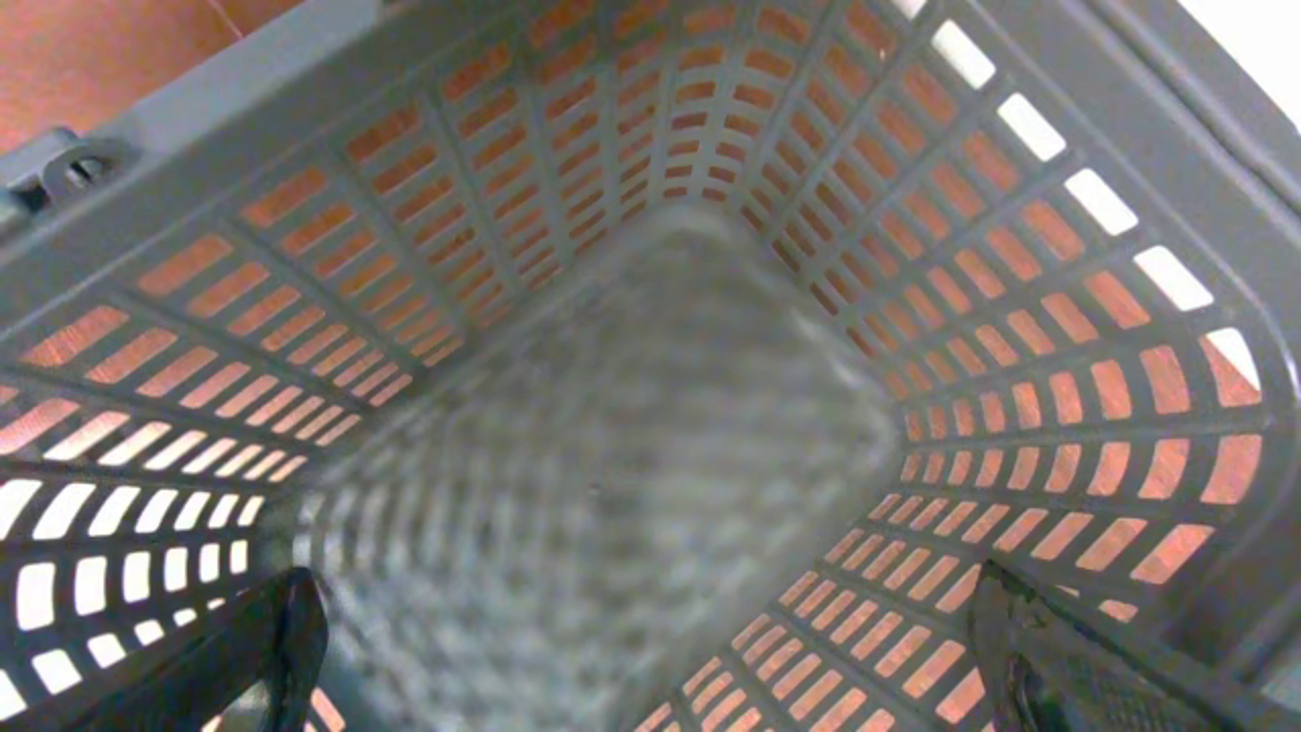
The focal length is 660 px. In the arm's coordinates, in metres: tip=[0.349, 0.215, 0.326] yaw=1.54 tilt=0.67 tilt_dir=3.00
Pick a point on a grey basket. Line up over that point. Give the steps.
Grey basket: at (608, 204)
Where the gripper would land: (606, 530)
Error right in the image ~ -0.004 m
Error up in the image ~ 0.184 m
Image right, in the arm's axes = (cos(yaw), sin(yaw)) = (cos(1.54), sin(1.54)) = (0.031, 1.000)
Image up, in the arm's axes = (-sin(yaw), cos(yaw)) = (-1.000, 0.031)
Move = error right * image right + error up * image up = -0.004 * (0.031, 1.000) + 0.184 * (-1.000, 0.031) = (-0.184, 0.002) m
Target = tip + move = (0.349, 0.215) + (-0.184, 0.002) = (0.165, 0.217) m
Distance to move = sqrt((-0.184)**2 + 0.002**2) = 0.184 m
Already lined up (within 0.02 m)? 0.184 >= 0.02, so no
